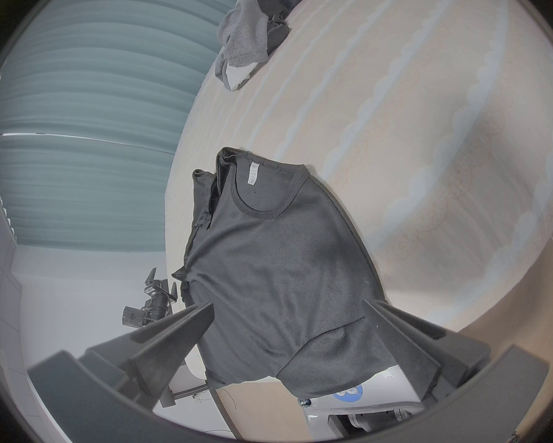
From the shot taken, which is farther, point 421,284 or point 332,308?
point 332,308

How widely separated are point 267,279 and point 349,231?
115mm

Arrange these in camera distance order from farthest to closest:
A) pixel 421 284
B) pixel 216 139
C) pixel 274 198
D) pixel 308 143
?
pixel 216 139 → pixel 274 198 → pixel 308 143 → pixel 421 284

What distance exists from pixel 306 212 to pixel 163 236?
2589 mm

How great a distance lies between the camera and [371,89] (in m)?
0.109

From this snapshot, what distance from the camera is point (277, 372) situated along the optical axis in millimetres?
164

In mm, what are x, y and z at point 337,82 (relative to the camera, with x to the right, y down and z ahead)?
(64, -151, 135)

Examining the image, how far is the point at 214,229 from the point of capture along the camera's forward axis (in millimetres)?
322

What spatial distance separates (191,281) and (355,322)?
46.8 cm

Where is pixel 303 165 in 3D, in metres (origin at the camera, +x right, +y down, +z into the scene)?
(0.027, -0.057, 0.160)

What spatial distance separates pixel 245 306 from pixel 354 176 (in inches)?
8.70

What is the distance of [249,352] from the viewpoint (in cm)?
21.3

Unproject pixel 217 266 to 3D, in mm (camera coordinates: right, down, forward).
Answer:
(-117, 88, 303)

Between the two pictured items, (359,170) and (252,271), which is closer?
(359,170)

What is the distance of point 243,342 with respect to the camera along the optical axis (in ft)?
0.734

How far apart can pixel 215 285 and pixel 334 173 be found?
299mm

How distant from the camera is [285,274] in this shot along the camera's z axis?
17.1 cm

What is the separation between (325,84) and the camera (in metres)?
0.147

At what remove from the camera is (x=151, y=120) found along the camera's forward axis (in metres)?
1.058

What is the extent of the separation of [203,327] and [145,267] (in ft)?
9.101

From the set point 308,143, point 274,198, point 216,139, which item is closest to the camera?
point 308,143

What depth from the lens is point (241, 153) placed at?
0.249 m
